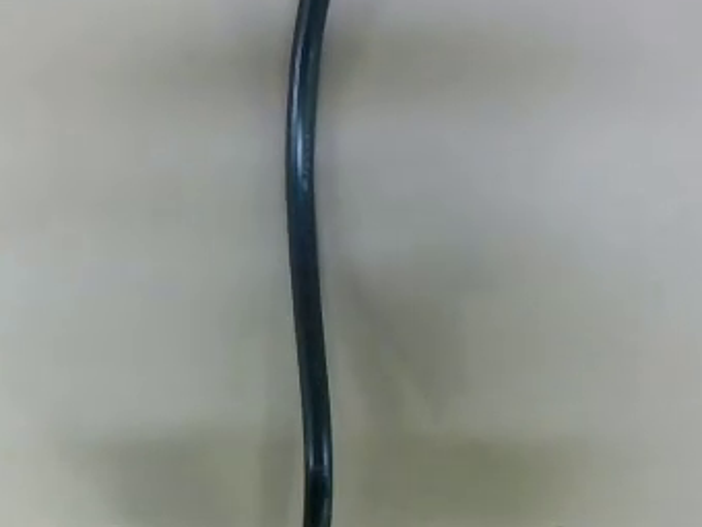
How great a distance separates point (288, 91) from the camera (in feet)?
0.552

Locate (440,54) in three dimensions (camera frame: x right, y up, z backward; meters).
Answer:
(0.020, 0.047, -0.165)

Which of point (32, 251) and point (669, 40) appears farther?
point (32, 251)

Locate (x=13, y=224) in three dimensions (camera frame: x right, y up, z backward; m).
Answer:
(-0.087, 0.012, -0.180)

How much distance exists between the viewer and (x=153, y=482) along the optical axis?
0.188 m

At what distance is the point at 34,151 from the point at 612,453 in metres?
0.164

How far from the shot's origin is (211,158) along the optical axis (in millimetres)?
173

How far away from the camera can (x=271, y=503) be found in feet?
0.612

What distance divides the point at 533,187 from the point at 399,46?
0.044 m

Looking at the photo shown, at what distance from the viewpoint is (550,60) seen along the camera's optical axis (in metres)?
0.163

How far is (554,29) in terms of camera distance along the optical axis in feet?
0.530

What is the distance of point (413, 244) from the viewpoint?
173 millimetres

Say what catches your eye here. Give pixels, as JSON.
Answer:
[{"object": "cable", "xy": [310, 313]}]

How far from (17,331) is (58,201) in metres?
0.038

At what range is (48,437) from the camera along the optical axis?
18.9 centimetres

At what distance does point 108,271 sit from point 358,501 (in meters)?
0.086
